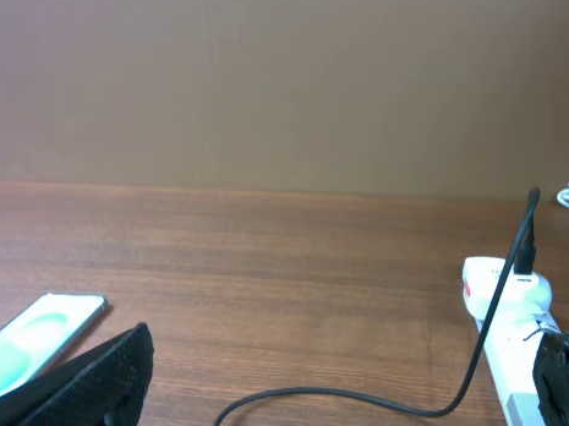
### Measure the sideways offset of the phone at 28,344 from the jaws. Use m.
Left: 0.274 m

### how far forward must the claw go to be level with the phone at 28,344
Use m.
Approximately 0.185 m

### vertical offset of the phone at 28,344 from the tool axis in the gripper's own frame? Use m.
Down: 0.180 m

